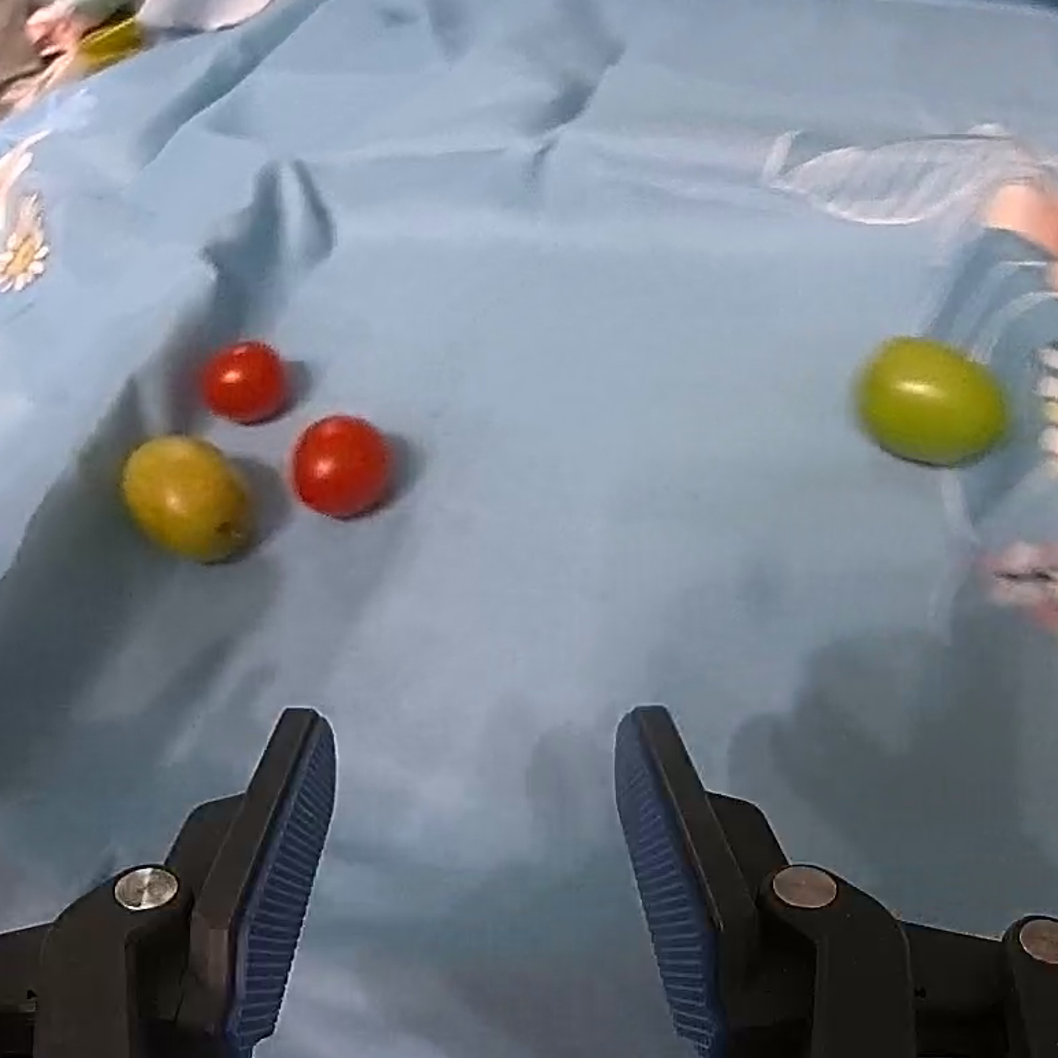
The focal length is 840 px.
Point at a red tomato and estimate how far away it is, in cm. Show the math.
Position in the image: (345, 466)
Endpoints: (342, 416), (342, 518)
Apparent size = 518 - 416 = 102 px
Actual size ≈ 2.8 cm
Distance = focal length · actual size / apparent size = 840 · 2.8 / 102 = 23.1 cm
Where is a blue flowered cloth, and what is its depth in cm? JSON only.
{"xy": [581, 151], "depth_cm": 28.7}
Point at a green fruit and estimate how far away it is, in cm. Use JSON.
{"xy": [931, 404], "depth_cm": 19.7}
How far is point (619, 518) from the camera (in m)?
0.224
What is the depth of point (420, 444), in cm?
25.4
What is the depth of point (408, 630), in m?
0.216
